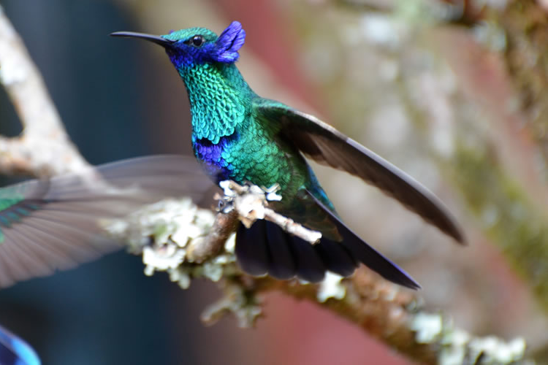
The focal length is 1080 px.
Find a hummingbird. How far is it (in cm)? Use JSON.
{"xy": [283, 161], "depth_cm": 38.5}
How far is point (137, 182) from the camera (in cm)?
39.0
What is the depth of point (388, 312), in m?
0.464
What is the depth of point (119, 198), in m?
0.402
